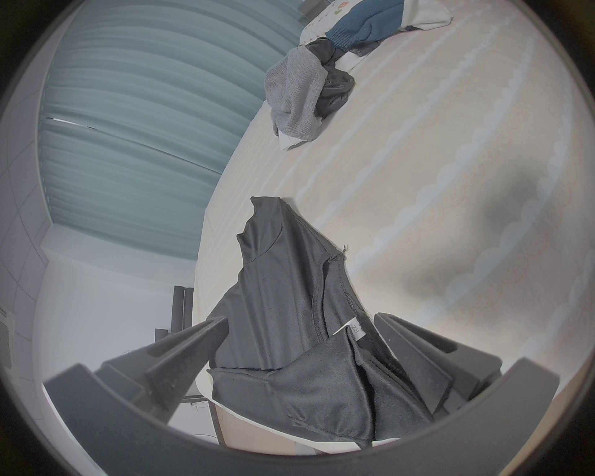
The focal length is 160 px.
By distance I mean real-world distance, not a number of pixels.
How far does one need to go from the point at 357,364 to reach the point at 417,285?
9.0cm

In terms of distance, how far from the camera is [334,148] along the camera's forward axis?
23.1cm

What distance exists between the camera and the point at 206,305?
608 millimetres

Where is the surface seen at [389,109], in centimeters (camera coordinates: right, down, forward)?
(12.5, -17.6, 16.3)

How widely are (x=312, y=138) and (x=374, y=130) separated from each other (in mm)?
128

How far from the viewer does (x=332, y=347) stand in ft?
0.467

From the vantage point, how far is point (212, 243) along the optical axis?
2.467ft

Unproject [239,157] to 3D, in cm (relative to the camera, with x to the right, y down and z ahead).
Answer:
(-33.5, -46.4, 83.2)

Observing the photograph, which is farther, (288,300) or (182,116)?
(182,116)

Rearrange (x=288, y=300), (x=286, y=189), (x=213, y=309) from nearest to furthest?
1. (x=288, y=300)
2. (x=286, y=189)
3. (x=213, y=309)

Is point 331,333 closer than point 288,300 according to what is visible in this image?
Yes

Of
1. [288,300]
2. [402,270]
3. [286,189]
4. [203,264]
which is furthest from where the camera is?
[203,264]

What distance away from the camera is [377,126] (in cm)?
17.6

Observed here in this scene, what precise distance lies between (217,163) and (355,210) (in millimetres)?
1645

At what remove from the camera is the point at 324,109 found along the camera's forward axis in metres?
0.250

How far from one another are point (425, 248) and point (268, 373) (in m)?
0.277

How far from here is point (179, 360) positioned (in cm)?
4.5

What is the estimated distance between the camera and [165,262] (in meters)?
1.899

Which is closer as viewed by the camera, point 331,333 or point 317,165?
point 331,333

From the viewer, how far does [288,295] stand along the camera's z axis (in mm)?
226

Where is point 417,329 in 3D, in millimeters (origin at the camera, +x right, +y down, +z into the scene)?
(59, 45, 60)

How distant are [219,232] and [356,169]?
0.667m

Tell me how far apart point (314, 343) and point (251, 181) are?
48.6cm
